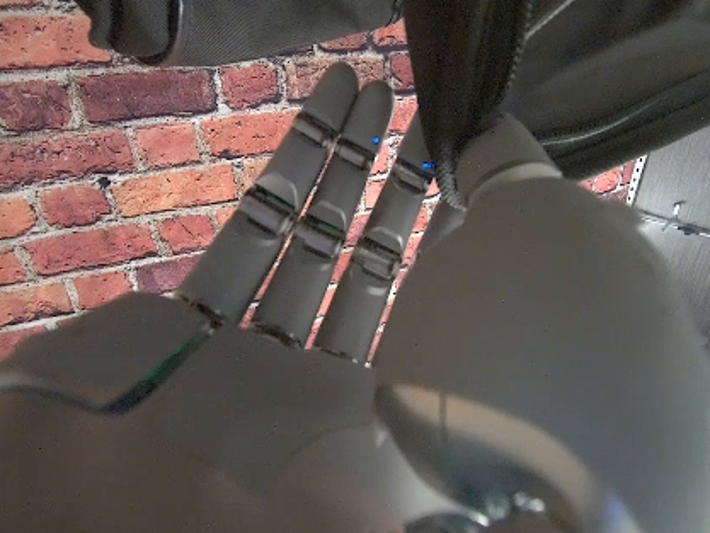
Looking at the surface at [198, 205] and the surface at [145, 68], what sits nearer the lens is the surface at [145, 68].
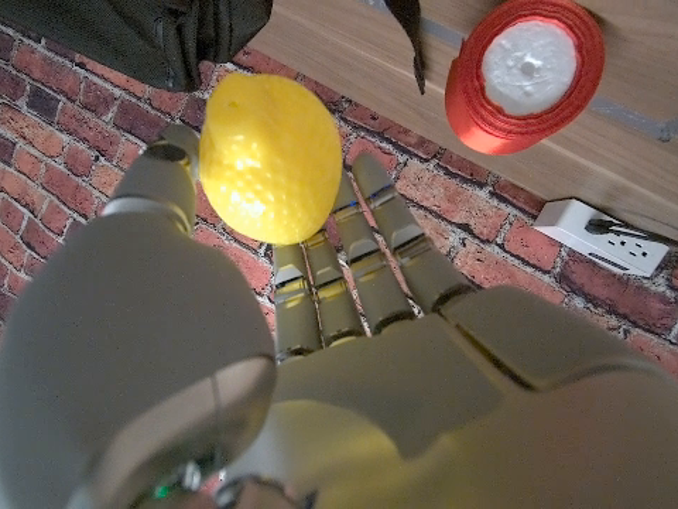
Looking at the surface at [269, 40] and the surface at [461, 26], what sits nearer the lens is the surface at [461, 26].
